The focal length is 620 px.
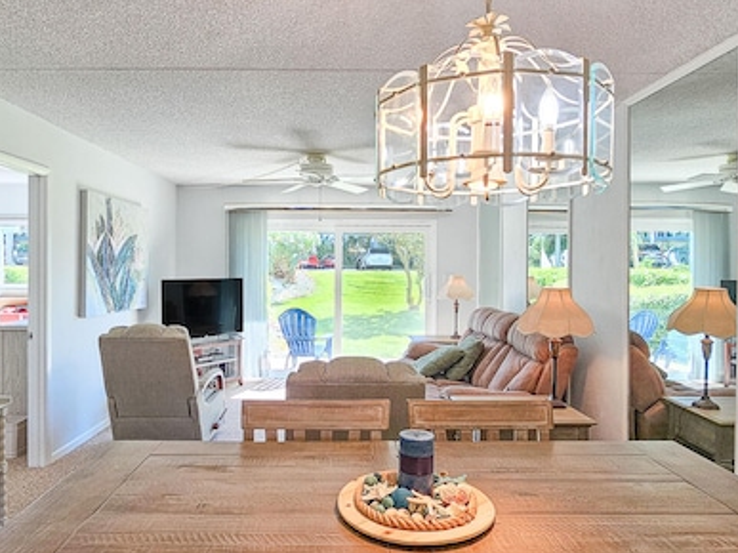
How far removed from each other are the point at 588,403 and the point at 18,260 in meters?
6.57

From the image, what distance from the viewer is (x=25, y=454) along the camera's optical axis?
13.8ft

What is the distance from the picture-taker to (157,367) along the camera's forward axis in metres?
3.59

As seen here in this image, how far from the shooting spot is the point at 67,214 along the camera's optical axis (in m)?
4.37

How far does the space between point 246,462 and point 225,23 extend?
1739 millimetres

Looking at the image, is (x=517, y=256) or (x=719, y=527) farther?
(x=517, y=256)

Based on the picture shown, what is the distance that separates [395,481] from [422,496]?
0.14 m

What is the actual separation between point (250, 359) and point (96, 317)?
8.11ft

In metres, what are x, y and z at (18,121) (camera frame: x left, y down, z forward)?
(2.17, -0.95, 3.69)

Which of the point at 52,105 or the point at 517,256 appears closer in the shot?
the point at 52,105

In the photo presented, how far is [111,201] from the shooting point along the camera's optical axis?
199 inches

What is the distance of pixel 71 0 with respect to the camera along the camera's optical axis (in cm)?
225

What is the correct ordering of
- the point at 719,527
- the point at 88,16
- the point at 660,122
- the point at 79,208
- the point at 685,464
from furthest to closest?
the point at 79,208, the point at 660,122, the point at 88,16, the point at 685,464, the point at 719,527

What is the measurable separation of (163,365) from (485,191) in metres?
2.58

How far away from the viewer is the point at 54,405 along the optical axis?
4.14m

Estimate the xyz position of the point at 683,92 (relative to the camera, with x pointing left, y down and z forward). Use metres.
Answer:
(-1.59, -0.93, 3.40)

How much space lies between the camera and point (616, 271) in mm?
3916

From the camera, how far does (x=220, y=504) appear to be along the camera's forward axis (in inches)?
58.0

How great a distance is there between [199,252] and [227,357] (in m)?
1.33

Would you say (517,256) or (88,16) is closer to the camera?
(88,16)

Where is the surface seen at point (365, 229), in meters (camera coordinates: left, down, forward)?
(0.07, -0.53, 7.36)

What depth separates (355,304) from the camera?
7346 millimetres

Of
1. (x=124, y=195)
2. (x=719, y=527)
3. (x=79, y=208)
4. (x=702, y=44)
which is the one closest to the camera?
(x=719, y=527)
